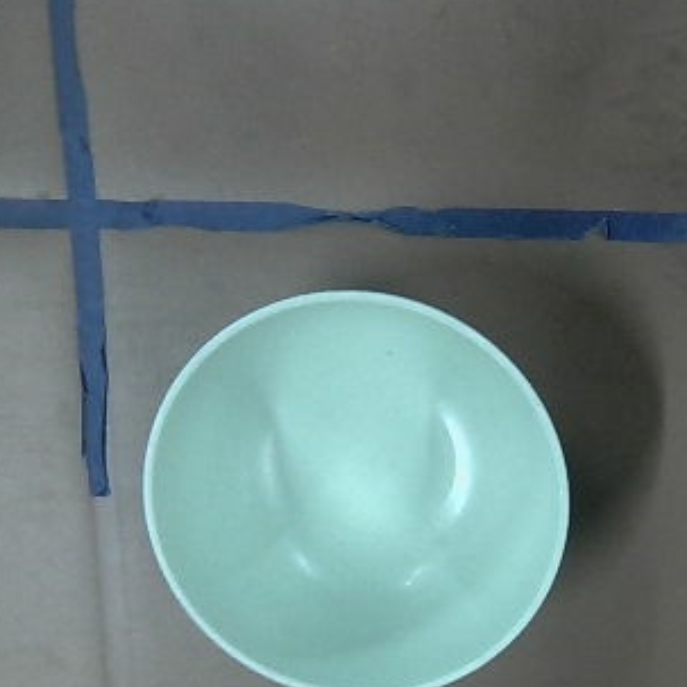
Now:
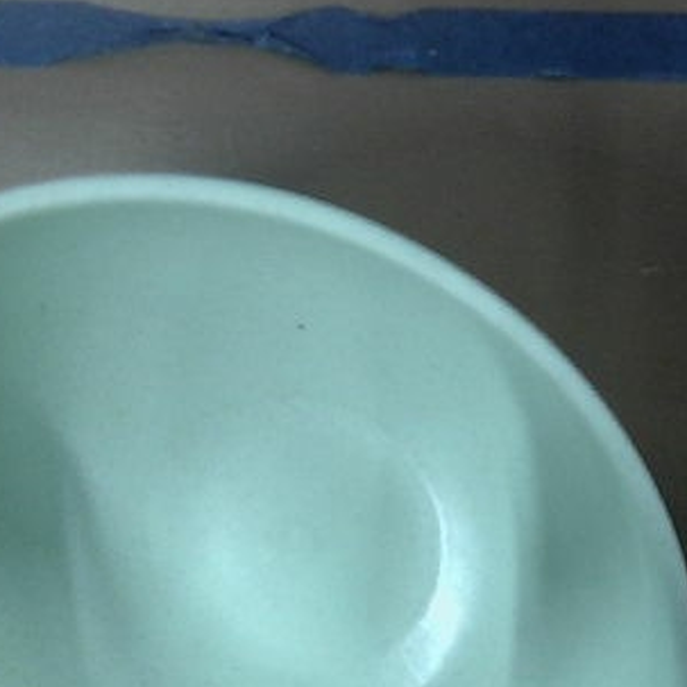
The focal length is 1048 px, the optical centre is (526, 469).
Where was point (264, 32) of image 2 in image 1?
[375, 218]
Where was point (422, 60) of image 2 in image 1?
[448, 230]
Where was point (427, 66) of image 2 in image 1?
[450, 233]
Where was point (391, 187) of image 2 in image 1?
[433, 287]
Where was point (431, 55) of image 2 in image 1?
[453, 228]
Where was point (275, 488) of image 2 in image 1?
[374, 433]
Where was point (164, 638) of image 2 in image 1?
[314, 511]
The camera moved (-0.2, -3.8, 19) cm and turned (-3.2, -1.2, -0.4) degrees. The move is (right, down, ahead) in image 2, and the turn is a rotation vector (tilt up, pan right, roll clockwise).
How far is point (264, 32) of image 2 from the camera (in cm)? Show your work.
Same point in image 1: (375, 218)
Lens distortion: small
With the camera's turn undone = (375, 218) rotated by (3.2, 1.2, 0.4) degrees = (397, 155)
Shift in x = 397 - 264 = 133 px
Pixels from centre = 397 - 526 = -129 px
Depth = (focal length × move right - pixels from centre × move ahead) / shift = (1048 × (-0.2) - (-129) × 19) / 133 = (-209.6 - (-2451)) / 133 = 2241.4 / 133 = 16.9 cm
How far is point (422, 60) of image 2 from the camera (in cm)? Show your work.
Same point in image 1: (448, 230)
Lens distortion: small
With the camera's turn undone = (448, 230) rotated by (3.2, 1.2, 0.4) degrees = (471, 167)
Shift in y = 167 - 60 = 107 px
Pixels from centre = 167 - 469 = -302 px
Depth = (focal length × move down - pixels from centre × move ahead) / shift = (1048 × (-3.8) - (-302) × 19) / 107 = (-3982.4 - (-5738)) / 107 = 1755.6 / 107 = 16.4 cm
